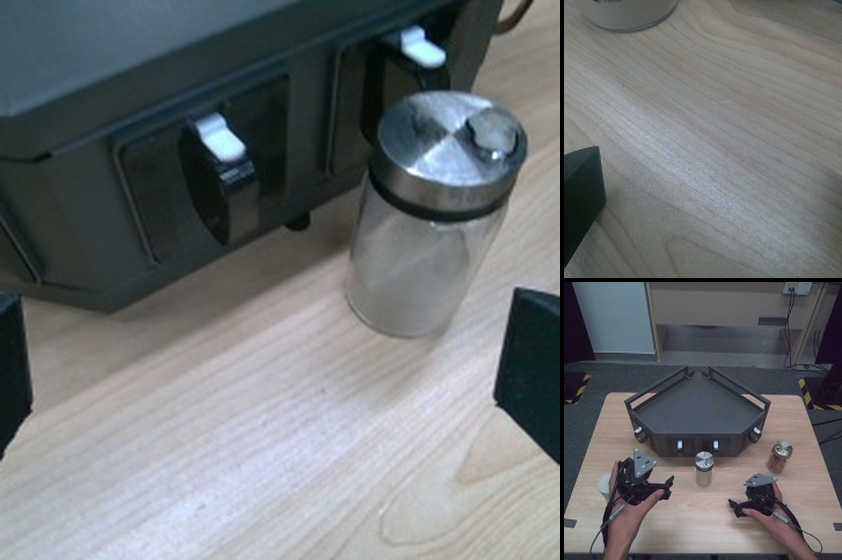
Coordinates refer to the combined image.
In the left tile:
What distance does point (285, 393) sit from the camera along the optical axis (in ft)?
0.861

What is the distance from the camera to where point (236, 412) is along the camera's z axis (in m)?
0.255

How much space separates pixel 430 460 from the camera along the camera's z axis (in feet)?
0.803

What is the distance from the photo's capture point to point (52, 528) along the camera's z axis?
216 mm

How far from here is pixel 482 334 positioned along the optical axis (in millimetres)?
285

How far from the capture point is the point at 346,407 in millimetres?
259

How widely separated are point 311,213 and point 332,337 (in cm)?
9.0

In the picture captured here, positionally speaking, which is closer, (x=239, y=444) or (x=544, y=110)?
(x=239, y=444)

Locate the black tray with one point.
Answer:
(64,129)

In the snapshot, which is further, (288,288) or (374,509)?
(288,288)

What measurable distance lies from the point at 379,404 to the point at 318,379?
0.032 meters

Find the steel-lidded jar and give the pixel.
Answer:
[432, 215]

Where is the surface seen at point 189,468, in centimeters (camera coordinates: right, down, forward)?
(-4.3, 8.9, 23.6)

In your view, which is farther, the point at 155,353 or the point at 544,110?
the point at 544,110

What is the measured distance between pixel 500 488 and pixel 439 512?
0.101 feet

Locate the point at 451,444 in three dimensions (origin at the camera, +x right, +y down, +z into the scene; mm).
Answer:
(79, 77, 250)

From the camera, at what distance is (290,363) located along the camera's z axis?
0.896 feet

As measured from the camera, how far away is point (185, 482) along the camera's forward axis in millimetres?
232

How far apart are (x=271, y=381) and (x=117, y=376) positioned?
0.082 meters
